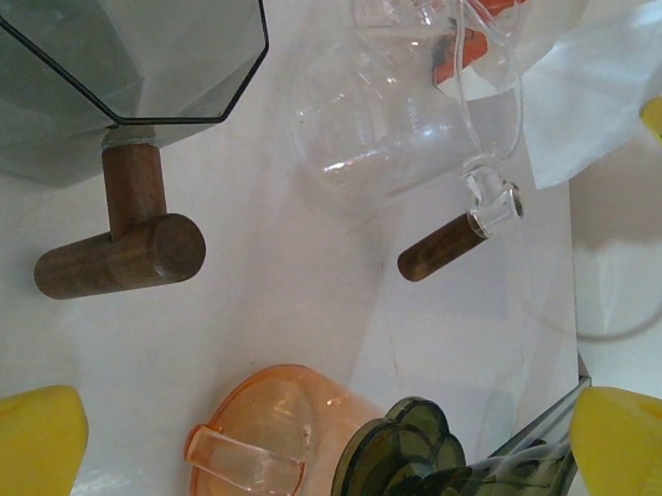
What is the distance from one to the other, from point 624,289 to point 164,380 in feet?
2.207

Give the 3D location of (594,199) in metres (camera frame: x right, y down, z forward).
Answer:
(0.380, -0.071, 0.705)

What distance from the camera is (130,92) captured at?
0.217 m

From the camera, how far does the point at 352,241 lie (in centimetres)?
33.2

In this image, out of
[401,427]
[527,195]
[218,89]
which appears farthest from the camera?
[527,195]

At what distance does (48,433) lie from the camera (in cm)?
8.4

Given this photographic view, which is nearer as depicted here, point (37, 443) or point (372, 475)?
point (37, 443)

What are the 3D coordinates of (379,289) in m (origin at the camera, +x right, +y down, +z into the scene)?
(0.035, 0.030, 0.354)

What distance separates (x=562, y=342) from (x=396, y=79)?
446 millimetres

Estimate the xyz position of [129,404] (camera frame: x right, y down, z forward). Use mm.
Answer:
(-90, 70, 216)

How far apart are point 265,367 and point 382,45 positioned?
245mm

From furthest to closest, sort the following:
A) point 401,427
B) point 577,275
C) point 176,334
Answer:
point 577,275
point 176,334
point 401,427

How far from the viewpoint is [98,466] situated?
0.206 meters

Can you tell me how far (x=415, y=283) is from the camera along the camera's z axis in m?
0.388

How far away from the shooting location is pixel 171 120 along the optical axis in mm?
131

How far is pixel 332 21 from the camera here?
32.1 cm

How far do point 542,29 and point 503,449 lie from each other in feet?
1.283

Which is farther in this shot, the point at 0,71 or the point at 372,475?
the point at 372,475

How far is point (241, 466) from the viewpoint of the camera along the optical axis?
183 mm

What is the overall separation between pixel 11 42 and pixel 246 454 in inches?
5.97

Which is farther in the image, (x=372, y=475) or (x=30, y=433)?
(x=372, y=475)

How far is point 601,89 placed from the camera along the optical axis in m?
0.354

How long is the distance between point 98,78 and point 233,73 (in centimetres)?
9.6
